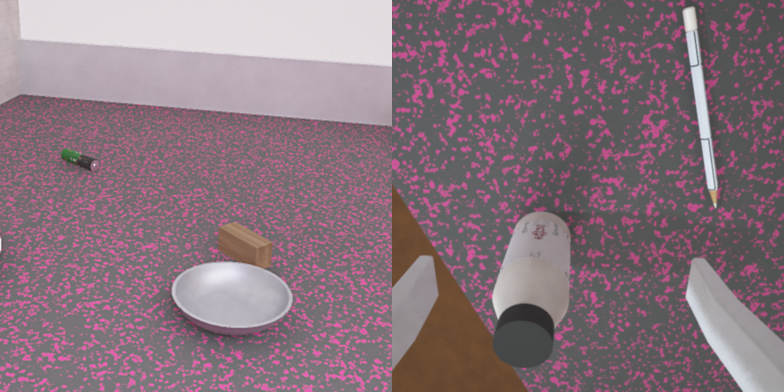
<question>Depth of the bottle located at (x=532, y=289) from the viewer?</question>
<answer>192 millimetres</answer>
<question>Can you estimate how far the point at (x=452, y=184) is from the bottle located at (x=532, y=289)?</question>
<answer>117 millimetres</answer>
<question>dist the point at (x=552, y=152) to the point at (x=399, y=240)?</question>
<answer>854 millimetres</answer>
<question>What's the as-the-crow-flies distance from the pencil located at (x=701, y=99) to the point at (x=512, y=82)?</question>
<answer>125 millimetres</answer>
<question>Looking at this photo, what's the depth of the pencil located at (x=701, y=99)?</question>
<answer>242 millimetres</answer>
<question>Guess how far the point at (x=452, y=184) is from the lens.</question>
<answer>265 millimetres</answer>
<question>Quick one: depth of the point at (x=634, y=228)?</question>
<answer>283 millimetres</answer>
